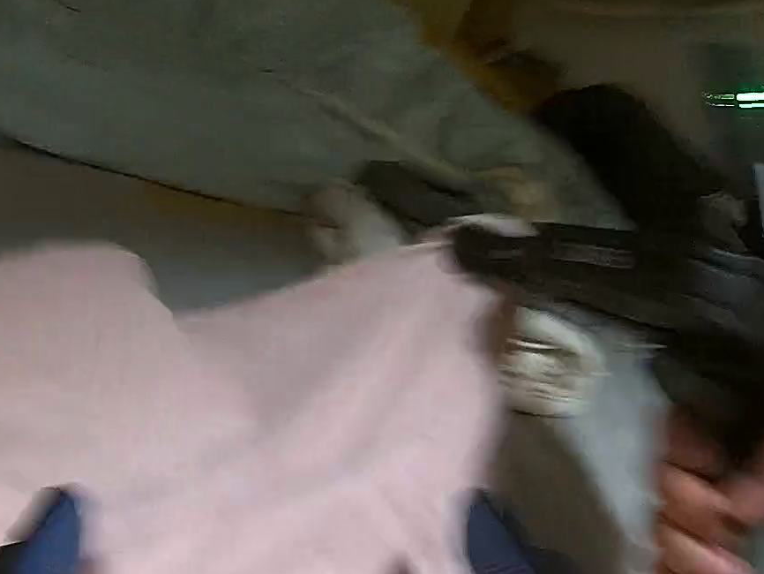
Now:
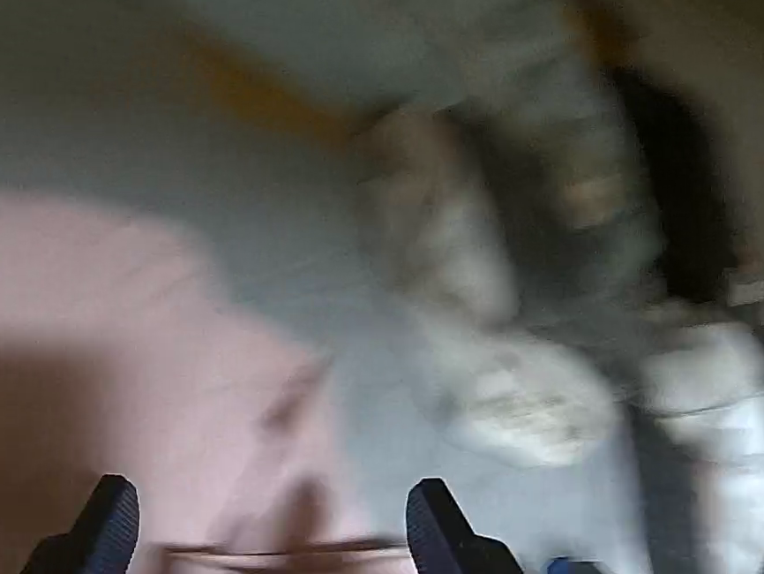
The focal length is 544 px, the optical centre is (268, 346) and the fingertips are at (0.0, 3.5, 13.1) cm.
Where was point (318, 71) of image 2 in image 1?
[258, 179]
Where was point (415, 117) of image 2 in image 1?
[339, 185]
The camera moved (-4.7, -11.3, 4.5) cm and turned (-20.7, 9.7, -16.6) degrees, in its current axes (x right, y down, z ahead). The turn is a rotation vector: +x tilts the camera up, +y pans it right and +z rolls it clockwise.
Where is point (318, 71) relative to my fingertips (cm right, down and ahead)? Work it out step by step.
Match in image 1: (258, 179)
Lens distortion: too large to triangulate
Estimated depth ≈ 30.3 cm
Right of the camera ≈ 3.1 cm
Down from the camera ≈ -16.9 cm
From the fingertips = (right, down, depth) - fingertips = (3.1, -16.9, 30.3) - (0.0, 3.5, 13.1) = (3.1, -20.4, 17.2) cm
Between the fingers? no
